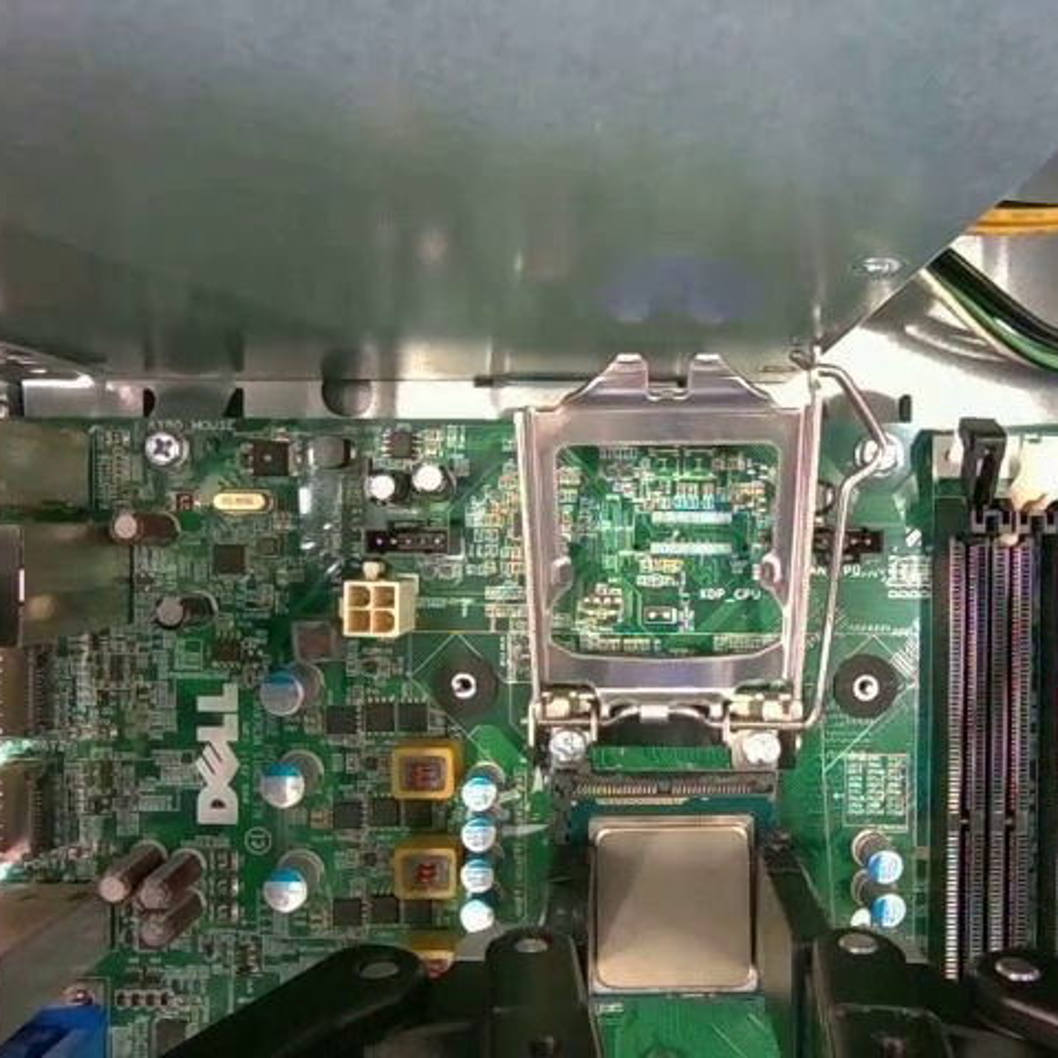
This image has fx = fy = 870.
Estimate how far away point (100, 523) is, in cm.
15.6
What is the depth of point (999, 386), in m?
0.170
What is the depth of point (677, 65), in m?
0.055
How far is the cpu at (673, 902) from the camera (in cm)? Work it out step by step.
Actual size ≈ 3.2 cm
Endpoints: (673, 816), (673, 992)
Apparent size = 992 − 816 = 176 px
Distance from the camera = focal length × actual size / apparent size = 870 × 3.2 / 176 = 15.8 cm
